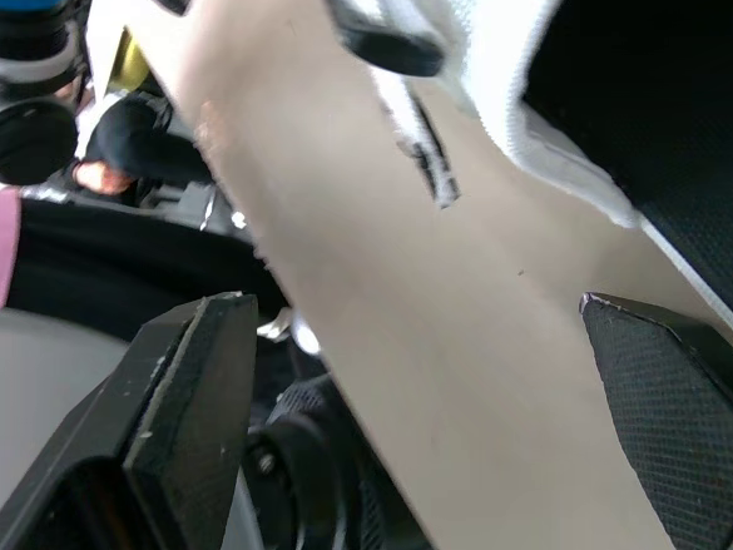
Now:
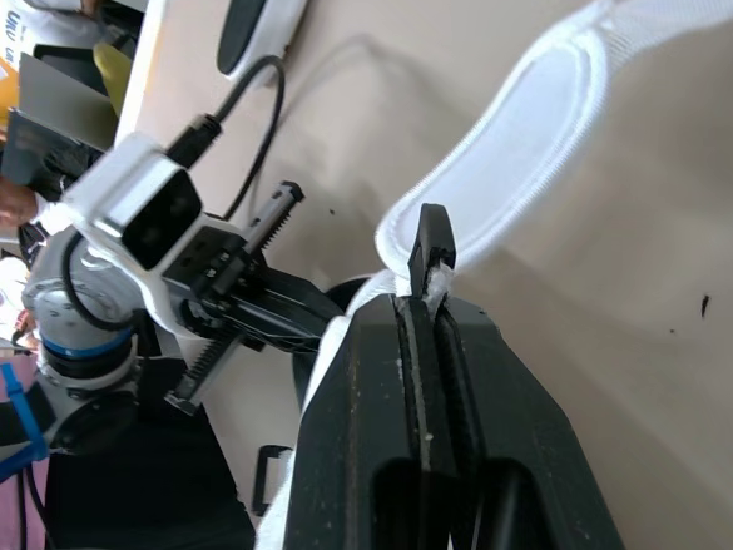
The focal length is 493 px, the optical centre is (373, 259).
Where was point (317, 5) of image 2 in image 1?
out of view
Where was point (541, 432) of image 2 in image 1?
on the gripper
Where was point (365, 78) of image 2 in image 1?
out of view
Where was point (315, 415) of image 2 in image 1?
on the gripper
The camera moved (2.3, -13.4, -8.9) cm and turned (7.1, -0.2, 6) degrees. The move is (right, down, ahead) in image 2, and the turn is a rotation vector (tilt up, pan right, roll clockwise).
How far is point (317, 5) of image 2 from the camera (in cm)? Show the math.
In image 1: out of view, so can't triangulate
Depth ≈ 30.3 cm
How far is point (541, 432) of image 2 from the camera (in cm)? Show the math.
In image 1: it moves with the camera, so can't triangulate
Depth ≈ 6.2 cm
